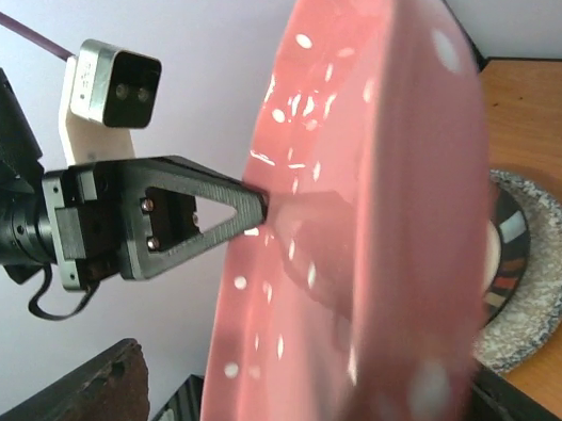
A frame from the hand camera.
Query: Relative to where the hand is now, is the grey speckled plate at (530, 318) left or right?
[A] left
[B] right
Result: B
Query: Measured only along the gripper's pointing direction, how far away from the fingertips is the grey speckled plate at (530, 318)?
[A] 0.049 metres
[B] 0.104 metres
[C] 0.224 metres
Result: C
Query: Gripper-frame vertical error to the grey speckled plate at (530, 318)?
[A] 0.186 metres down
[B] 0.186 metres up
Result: A
